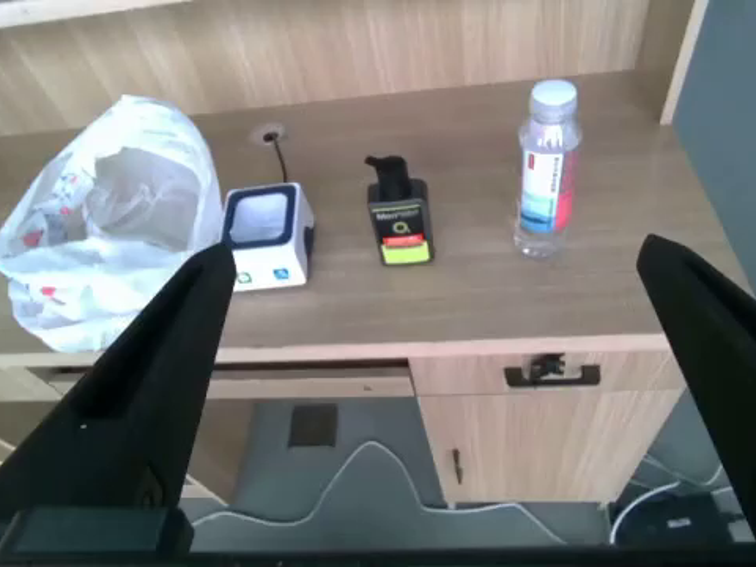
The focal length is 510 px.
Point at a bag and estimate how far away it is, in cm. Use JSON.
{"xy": [117, 213], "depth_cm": 70.6}
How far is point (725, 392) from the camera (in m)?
0.088
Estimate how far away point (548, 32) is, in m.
0.753
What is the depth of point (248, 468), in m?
1.183
